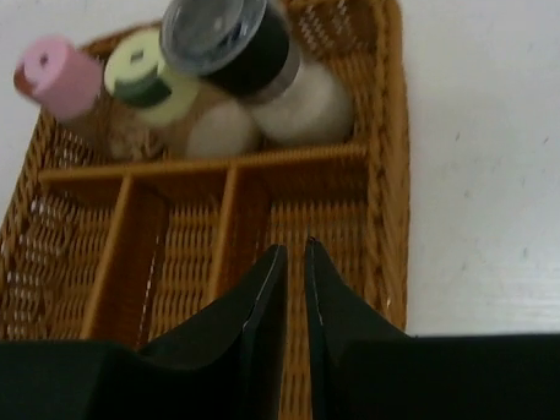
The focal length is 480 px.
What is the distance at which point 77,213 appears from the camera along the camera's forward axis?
405 mm

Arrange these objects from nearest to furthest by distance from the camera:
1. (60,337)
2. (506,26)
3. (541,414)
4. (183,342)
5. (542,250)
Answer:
(541,414), (183,342), (542,250), (506,26), (60,337)

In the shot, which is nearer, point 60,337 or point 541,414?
point 541,414

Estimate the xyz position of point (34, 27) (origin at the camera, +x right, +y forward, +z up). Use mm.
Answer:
(-287, 572, 214)

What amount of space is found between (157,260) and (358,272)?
149 mm

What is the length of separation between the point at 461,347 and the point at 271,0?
225mm

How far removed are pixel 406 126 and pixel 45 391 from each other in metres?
0.30

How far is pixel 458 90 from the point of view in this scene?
31.8cm

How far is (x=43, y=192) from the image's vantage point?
1.246 ft

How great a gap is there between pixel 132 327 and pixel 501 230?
246mm

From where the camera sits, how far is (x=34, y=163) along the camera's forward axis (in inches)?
14.88

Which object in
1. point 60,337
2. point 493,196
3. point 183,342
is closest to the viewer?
point 183,342

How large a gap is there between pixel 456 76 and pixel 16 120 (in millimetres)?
443

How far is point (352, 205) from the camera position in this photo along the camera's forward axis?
314 millimetres

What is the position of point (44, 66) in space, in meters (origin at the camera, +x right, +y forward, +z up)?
(-0.154, 0.322, 0.095)

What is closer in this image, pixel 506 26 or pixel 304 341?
pixel 304 341

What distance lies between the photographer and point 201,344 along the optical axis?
0.249 feet

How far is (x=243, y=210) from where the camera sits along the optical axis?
0.30 metres

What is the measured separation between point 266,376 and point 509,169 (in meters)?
0.24

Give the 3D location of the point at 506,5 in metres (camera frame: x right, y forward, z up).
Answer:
(0.161, 0.325, 0.145)

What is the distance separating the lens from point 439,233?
0.29 m

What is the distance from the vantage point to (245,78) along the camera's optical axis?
24.2cm

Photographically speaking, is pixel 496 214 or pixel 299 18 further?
pixel 299 18
